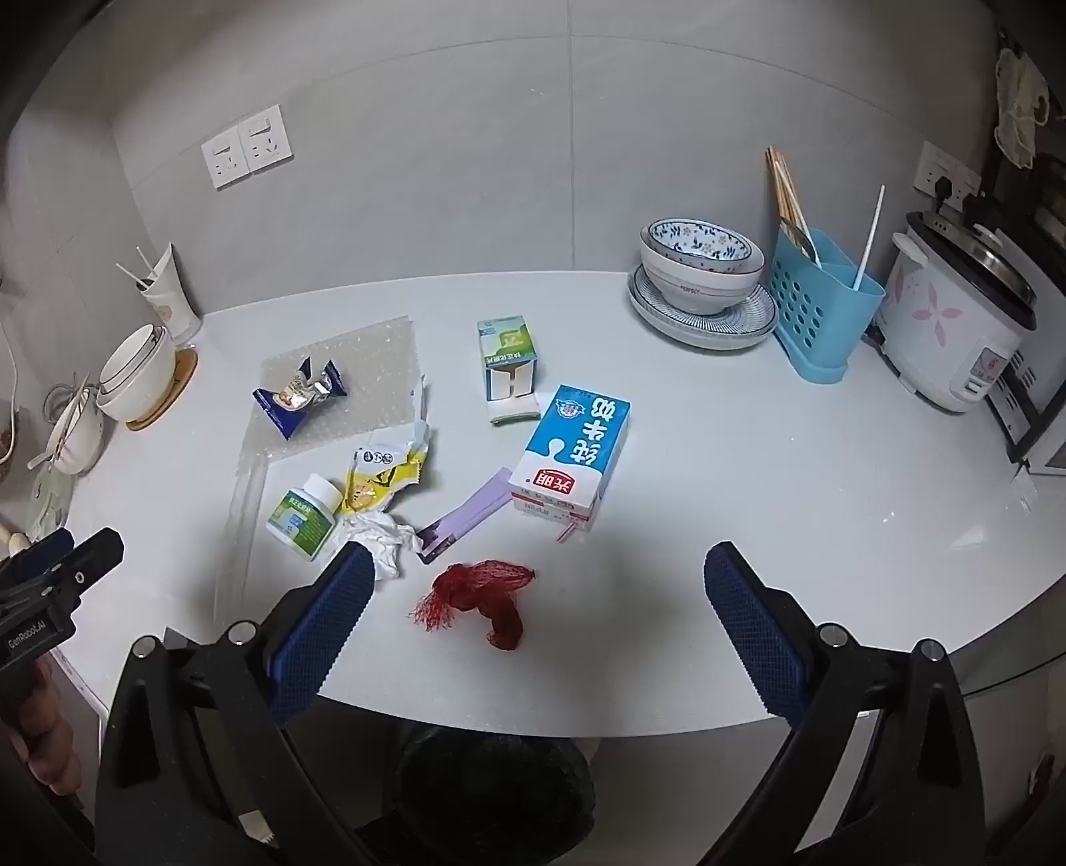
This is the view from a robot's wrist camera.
Operator: Does the milk carton at column 560, row 476 have a width smaller than 30 millimeters?
[a] Yes
[b] No
Robot: b
Operator: Direction check: does moving the milk carton at column 560, row 476 to the blue utensil holder at column 823, row 320 mean going left or right in the image?
[a] right
[b] left
Robot: a
Operator: The direction from the blue utensil holder at column 823, row 320 to the milk carton at column 560, row 476 in the image: down or up?
[a] up
[b] down
Robot: b
